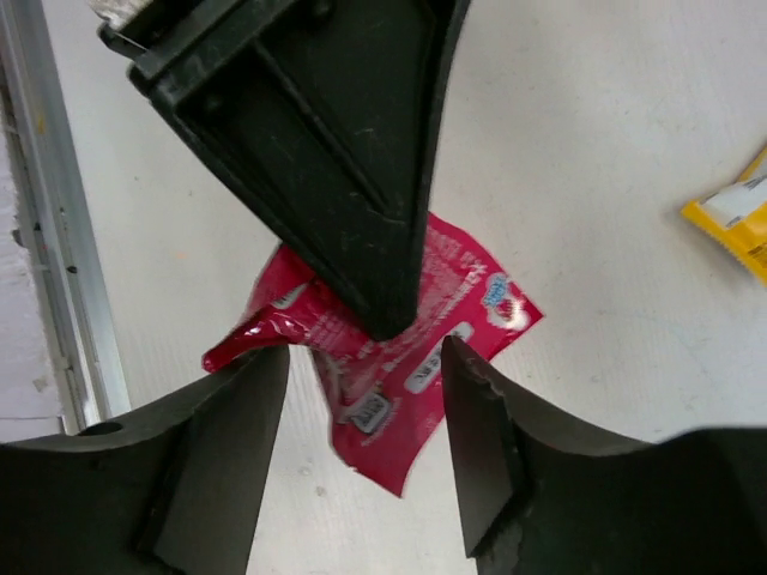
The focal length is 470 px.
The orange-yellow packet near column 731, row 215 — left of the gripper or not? no
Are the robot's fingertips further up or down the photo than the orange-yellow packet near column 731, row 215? down
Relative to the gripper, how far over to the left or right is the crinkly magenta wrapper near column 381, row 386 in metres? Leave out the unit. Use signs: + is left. -0.006
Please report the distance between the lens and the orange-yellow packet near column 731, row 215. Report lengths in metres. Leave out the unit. 0.253
